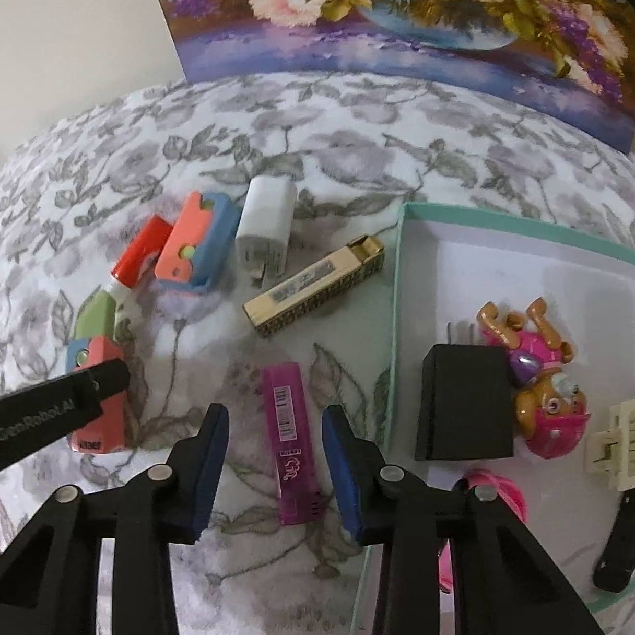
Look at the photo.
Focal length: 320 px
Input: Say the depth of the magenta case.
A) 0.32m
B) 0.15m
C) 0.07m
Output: B)
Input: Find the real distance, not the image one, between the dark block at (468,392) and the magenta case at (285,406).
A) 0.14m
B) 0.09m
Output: B)
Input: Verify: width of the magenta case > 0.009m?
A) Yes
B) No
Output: A)
